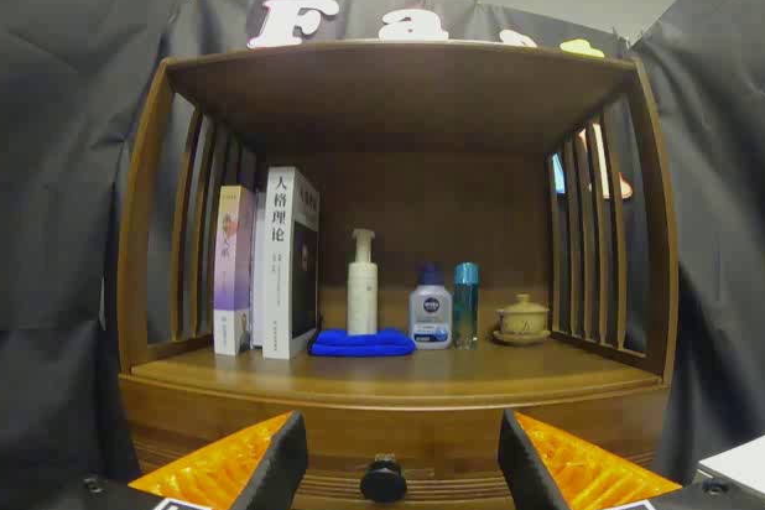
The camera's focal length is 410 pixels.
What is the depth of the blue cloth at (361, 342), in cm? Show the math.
True size: about 13.3 cm
Edges: (311, 342), (414, 342)
Size in pixels = 414 - 311 = 103 px
Depth = focal length * true size / size in pixels = 410 * 13.3 / 103 = 52.9 cm
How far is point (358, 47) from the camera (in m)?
0.363
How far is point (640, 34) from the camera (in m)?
1.373
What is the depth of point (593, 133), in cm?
49.7
